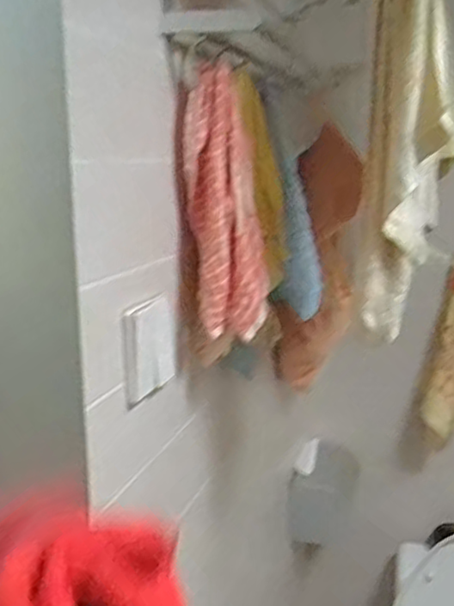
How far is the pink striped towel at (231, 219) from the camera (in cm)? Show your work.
Opposite edges: (206, 64), (238, 339)
True span ~ 30.0 cm
Apparent span = sqrt((238 - 206)**2 + (339 - 64)**2) = 277 px
Focal length ~ 670 px
Distance from the camera = focal length * true span / apparent span = 670 * 30.0 / 277 = 72.6 cm
